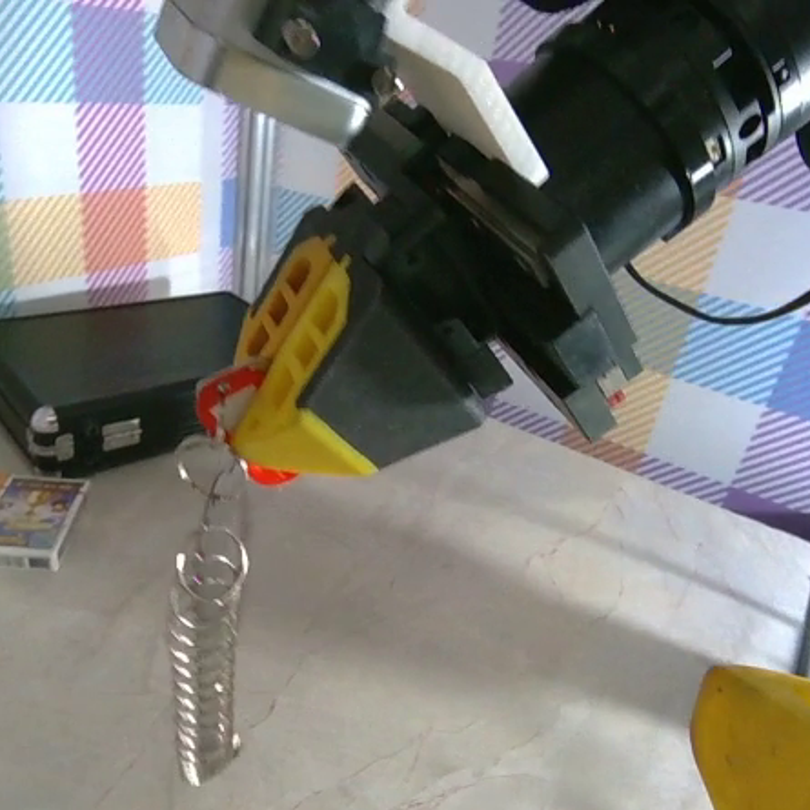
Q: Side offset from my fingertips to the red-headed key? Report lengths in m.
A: 0.028 m left.
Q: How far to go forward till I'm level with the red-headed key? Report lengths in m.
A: 0.110 m.
